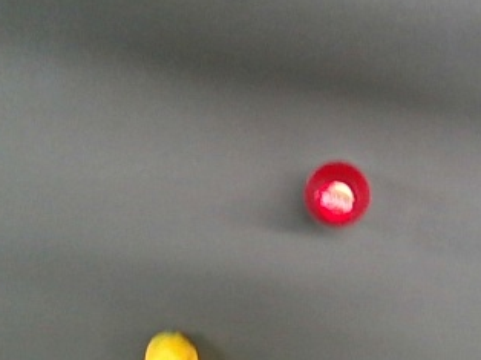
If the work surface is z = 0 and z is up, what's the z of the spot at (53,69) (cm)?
0.0 cm
